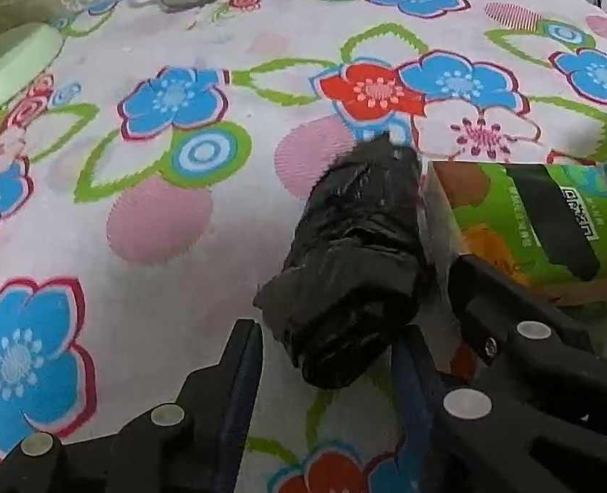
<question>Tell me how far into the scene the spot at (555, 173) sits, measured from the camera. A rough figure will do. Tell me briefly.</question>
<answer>The range from the camera to the spot at (555, 173) is 0.14 m.</answer>
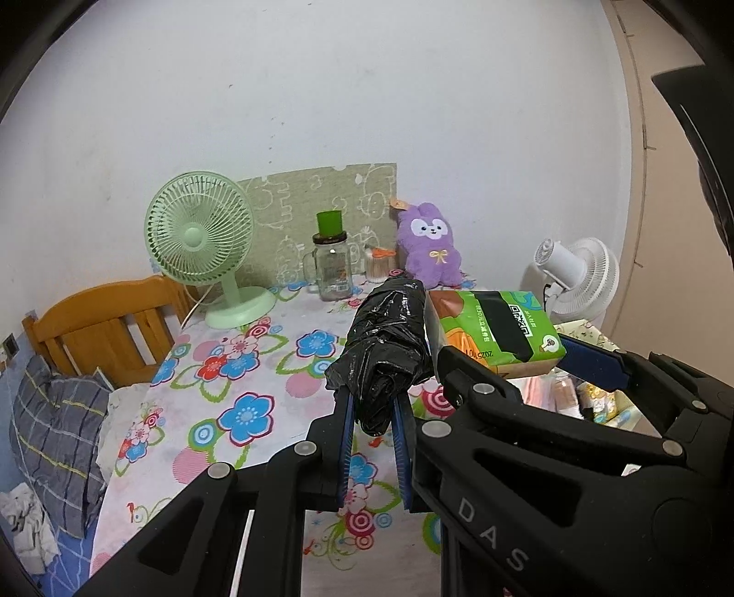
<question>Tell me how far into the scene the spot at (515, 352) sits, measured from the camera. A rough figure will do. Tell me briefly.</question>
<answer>The range from the camera to the spot at (515, 352) is 0.13 m.</answer>
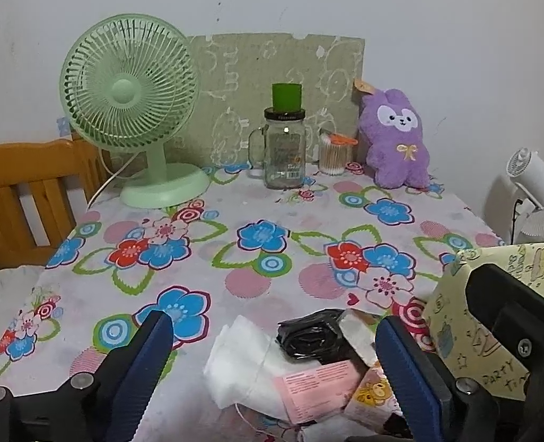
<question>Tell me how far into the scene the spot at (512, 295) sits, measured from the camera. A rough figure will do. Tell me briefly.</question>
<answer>The range from the camera to the spot at (512, 295) is 0.08 m.</answer>
